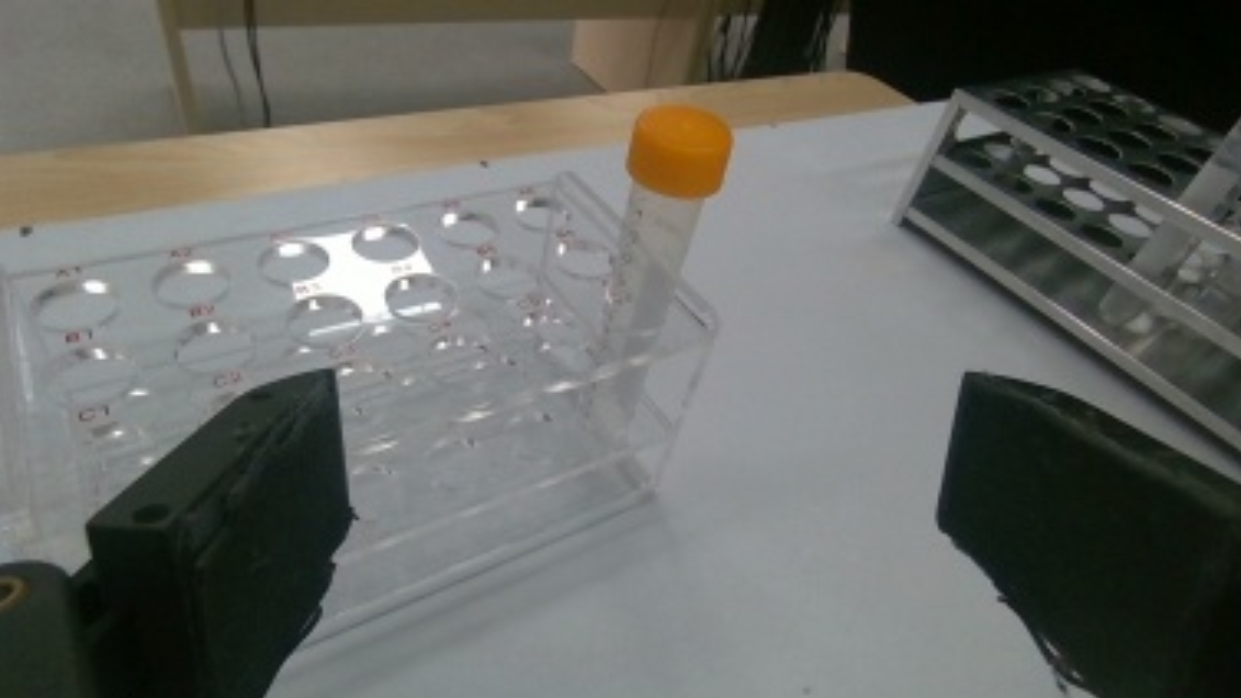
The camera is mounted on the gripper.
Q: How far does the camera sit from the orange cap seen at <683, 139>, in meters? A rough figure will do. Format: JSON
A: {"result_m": 0.14}
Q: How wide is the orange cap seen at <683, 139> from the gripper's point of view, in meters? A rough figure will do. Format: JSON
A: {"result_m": 0.02}
